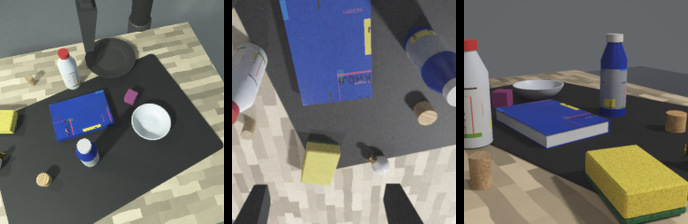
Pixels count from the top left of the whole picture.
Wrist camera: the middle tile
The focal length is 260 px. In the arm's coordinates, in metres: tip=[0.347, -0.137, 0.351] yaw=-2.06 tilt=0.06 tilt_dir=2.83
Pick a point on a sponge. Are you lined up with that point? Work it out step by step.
Sponge: at (319, 162)
Spot straight below the gripper: (320, 18)
Gap right in the image ≈ -0.011 m
Gap up in the image ≈ -0.280 m
Image right, in the arm's axes = (cos(yaw), sin(yaw)) = (cos(-2.06), sin(-2.06)) = (-0.470, -0.883)
Image up, in the arm's axes = (-sin(yaw), cos(yaw)) = (0.883, -0.470)
Move = gap right * image right + gap up * image up = -0.011 * (-0.470, -0.883) + (-0.280) * (0.883, -0.470) = (-0.242, 0.141) m
Target = tip + move = (0.347, -0.137) + (-0.242, 0.141) = (0.105, 0.004) m
Distance to move = sqrt((-0.242)^2 + 0.141^2) = 0.280 m
Lined up (within 0.02 m)? 0.280 >= 0.02, so no
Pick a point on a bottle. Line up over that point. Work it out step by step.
Bottle: at (238, 83)
Spot straight below the gripper: (320, 18)
Gap right in the image ≈ -0.103 m
Gap up in the image ≈ -0.046 m
Image right, in the arm's axes = (cos(yaw), sin(yaw)) = (cos(-2.06), sin(-2.06)) = (-0.470, -0.883)
Image up, in the arm's axes = (-sin(yaw), cos(yaw)) = (0.883, -0.470)
Move = gap right * image right + gap up * image up = -0.103 * (-0.470, -0.883) + (-0.046) * (0.883, -0.470) = (0.008, 0.113) m
Target = tip + move = (0.347, -0.137) + (0.008, 0.113) = (0.355, -0.024) m
Distance to move = sqrt(0.008^2 + 0.113^2) = 0.113 m
Lined up already (within 0.02 m)? 0.113 >= 0.02, so no
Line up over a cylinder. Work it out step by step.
Cylinder: at (248, 128)
Spot straight below the gripper: (320, 18)
Gap right in the image ≈ -0.137 m
Gap up in the image ≈ -0.190 m
Image right, in the arm's axes = (cos(yaw), sin(yaw)) = (cos(-2.06), sin(-2.06)) = (-0.470, -0.883)
Image up, in the arm's axes = (-sin(yaw), cos(yaw)) = (0.883, -0.470)
Move = gap right * image right + gap up * image up = -0.137 * (-0.470, -0.883) + (-0.190) * (0.883, -0.470) = (-0.103, 0.210) m
Target = tip + move = (0.347, -0.137) + (-0.103, 0.210) = (0.244, 0.073) m
Distance to move = sqrt((-0.103)^2 + 0.210^2) = 0.234 m
Lined up already (within 0.02 m)? 0.234 >= 0.02, so no
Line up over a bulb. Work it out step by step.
Bulb: at (378, 163)
Spot straight below the gripper: (320, 18)
Gap right in the image ≈ 0.109 m
Gap up in the image ≈ -0.291 m
Image right, in the arm's axes = (cos(yaw), sin(yaw)) = (cos(-2.06), sin(-2.06)) = (-0.470, -0.883)
Image up, in the arm's axes = (-sin(yaw), cos(yaw)) = (0.883, -0.470)
Move = gap right * image right + gap up * image up = 0.109 * (-0.470, -0.883) + (-0.291) * (0.883, -0.470) = (-0.308, 0.041) m
Target = tip + move = (0.347, -0.137) + (-0.308, 0.041) = (0.039, -0.096) m
Distance to move = sqrt((-0.308)^2 + 0.041^2) = 0.311 m
Lined up already (within 0.02 m)? 0.311 >= 0.02, so no
